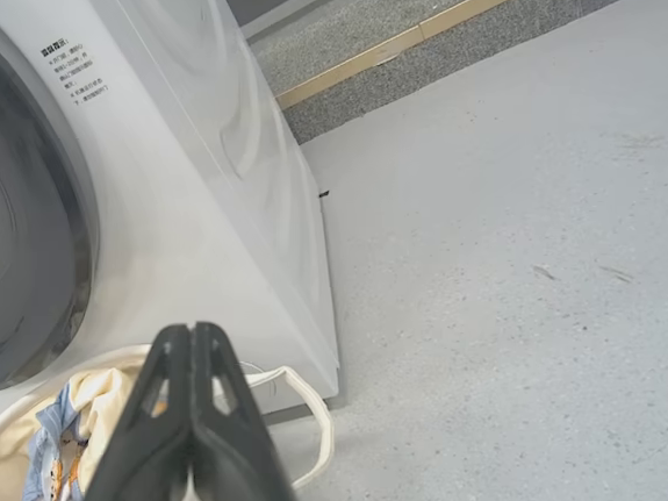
1. If I'm looking through this camera, how far away is the spot at pixel x=273, y=158? A rough figure will do.
0.74 m
2. If I'm looking through this camera, how far away is the spot at pixel x=402, y=362? A rough figure will do.
0.71 m
3. If I'm looking through this camera, how far away is the spot at pixel x=447, y=105? A rough figure will do.
1.09 m
